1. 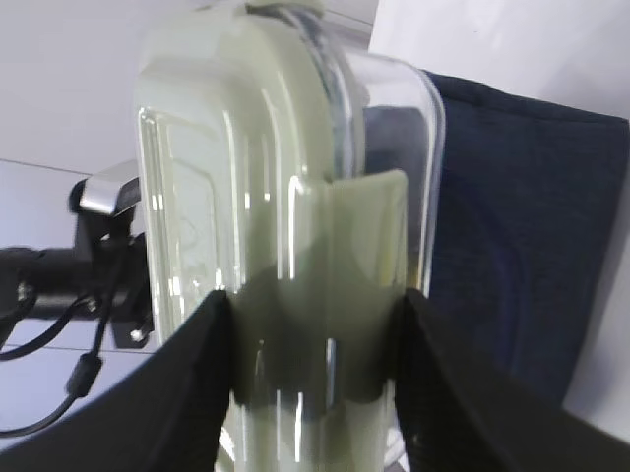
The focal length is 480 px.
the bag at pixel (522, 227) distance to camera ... 10.3 inches
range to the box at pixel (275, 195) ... 3.5 inches
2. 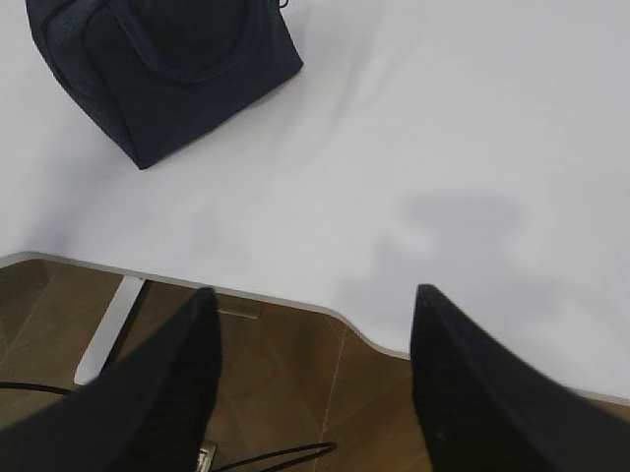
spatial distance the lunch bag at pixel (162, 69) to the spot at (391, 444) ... 36.3 inches
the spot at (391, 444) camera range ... 41.4 inches
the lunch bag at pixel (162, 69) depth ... 17.4 inches
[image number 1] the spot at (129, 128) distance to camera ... 33.0 inches
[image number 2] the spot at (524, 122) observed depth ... 20.1 inches
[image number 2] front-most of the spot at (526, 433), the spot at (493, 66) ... The spot at (526, 433)
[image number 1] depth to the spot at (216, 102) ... 3.8 inches
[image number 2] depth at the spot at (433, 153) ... 19.8 inches
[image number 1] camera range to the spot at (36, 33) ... 29.2 inches
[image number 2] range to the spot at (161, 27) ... 16.6 inches
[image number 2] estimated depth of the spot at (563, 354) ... 14.9 inches
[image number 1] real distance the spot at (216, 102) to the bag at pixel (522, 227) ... 8.4 inches
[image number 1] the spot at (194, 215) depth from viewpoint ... 4.9 inches
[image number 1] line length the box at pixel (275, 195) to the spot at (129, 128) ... 32.6 inches
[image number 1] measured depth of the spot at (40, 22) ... 29.0 inches
